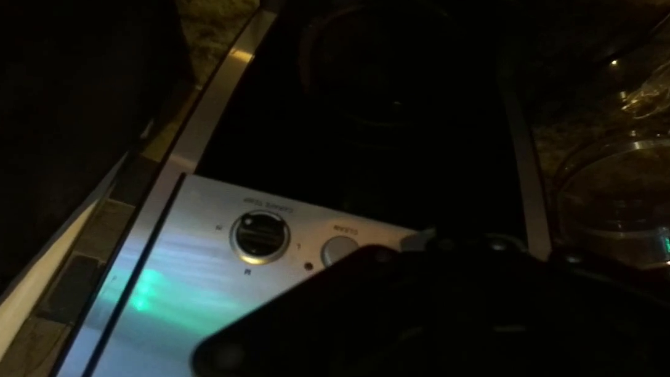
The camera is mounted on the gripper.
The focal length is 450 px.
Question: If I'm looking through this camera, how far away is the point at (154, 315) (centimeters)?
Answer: 14.4 centimeters

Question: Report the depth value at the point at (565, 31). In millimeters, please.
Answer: 340 millimeters

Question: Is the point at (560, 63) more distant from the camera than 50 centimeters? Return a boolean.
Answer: False

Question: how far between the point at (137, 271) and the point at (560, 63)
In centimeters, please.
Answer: 35.5 centimeters

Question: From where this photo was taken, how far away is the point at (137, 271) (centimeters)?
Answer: 15.3 centimeters

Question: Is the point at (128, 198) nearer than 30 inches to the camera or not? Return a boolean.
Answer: True

